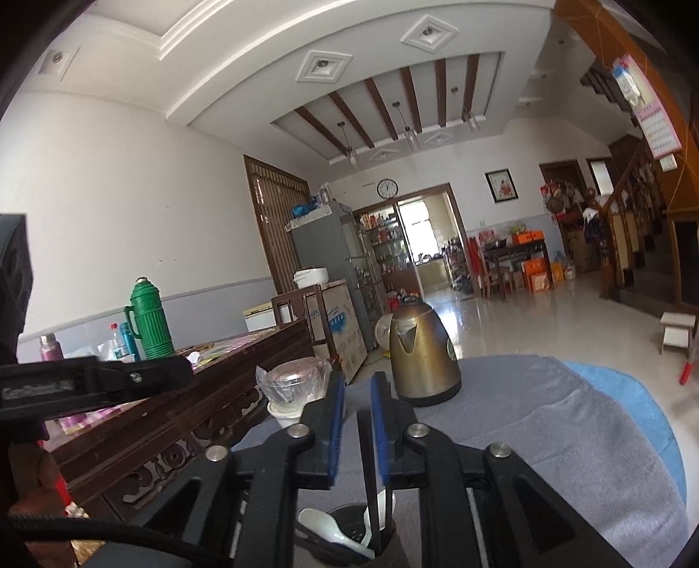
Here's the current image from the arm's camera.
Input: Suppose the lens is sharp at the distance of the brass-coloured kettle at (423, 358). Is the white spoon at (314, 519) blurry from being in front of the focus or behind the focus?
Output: in front of the focus
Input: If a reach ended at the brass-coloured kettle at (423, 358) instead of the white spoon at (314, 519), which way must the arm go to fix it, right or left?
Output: left
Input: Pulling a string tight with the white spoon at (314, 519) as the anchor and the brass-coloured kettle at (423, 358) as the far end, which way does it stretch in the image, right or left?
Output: right
